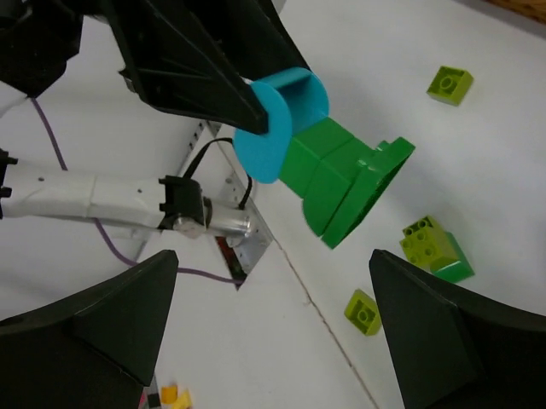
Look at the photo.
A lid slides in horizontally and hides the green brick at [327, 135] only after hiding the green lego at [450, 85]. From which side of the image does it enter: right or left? Right.
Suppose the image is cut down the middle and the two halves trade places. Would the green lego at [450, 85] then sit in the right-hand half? No.
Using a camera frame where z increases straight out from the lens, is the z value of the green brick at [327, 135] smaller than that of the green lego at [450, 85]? Yes.
